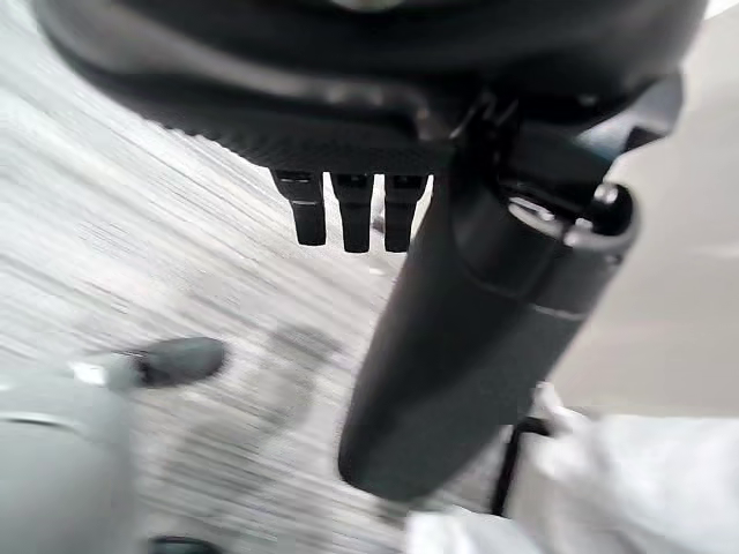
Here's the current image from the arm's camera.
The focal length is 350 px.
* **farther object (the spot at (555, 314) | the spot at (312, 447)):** the spot at (312, 447)
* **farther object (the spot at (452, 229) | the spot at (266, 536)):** the spot at (266, 536)
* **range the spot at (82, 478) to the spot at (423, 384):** 220 millimetres
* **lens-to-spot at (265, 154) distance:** 66 millimetres
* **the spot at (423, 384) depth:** 84 millimetres
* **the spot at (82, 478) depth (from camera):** 190 millimetres
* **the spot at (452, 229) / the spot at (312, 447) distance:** 668 millimetres
